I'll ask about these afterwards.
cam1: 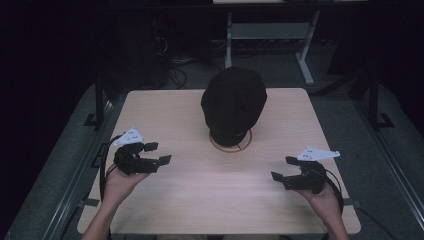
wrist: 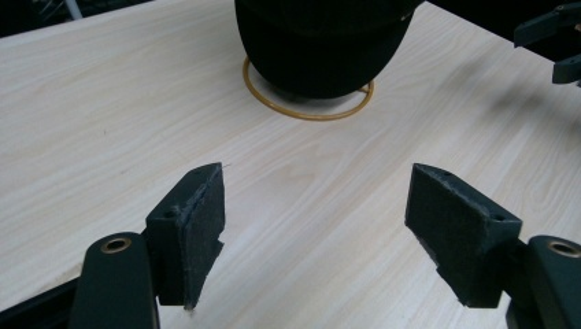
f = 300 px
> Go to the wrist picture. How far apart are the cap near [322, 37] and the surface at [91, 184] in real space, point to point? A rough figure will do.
About 22 cm apart.
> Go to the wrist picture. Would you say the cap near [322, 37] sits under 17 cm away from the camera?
no
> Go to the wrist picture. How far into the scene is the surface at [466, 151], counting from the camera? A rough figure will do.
Depth: 32 cm.
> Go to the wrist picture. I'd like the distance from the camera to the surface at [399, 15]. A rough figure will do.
Maybe 23 cm.
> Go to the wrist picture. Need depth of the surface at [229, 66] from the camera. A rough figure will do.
Looks like 36 cm.
